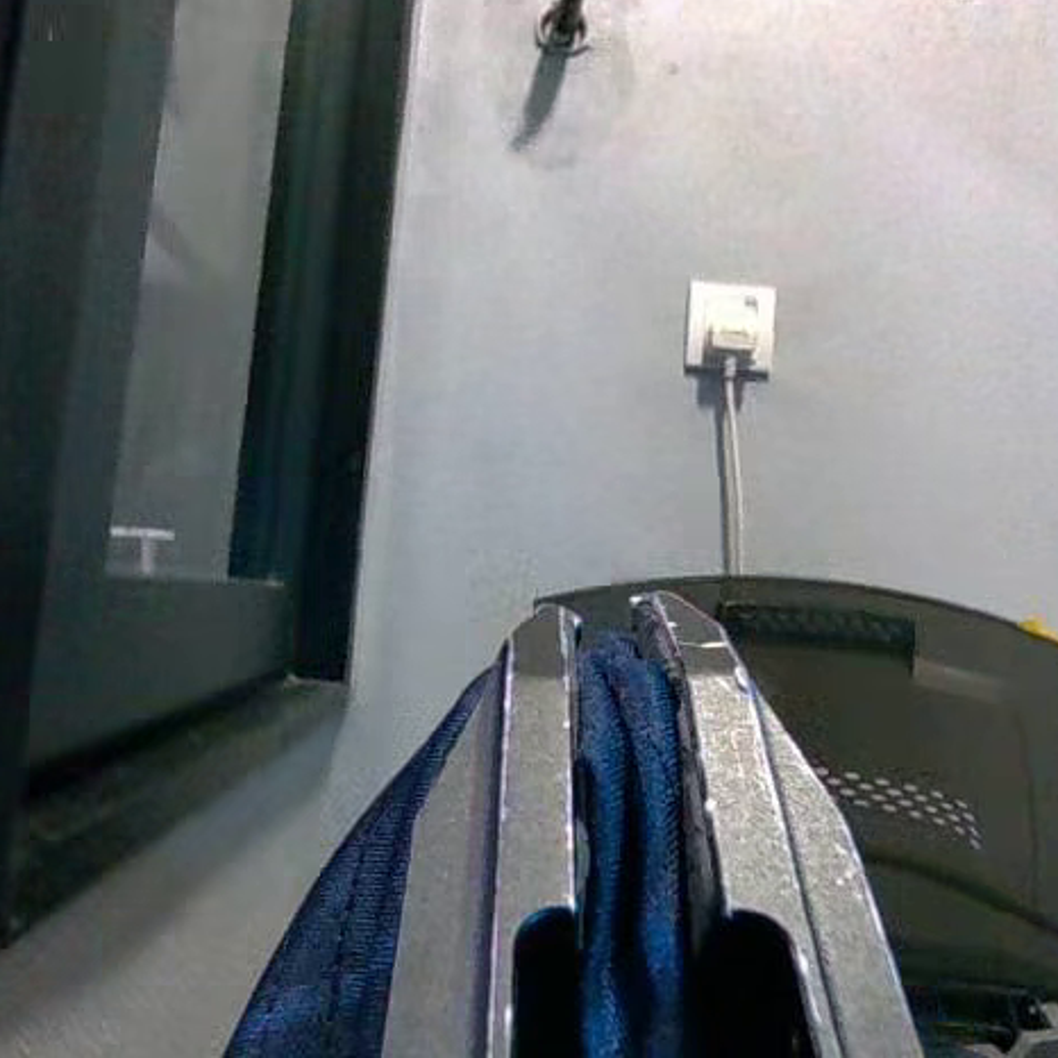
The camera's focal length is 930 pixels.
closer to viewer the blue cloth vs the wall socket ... blue cloth
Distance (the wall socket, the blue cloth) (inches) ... 35
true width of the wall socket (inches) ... 3
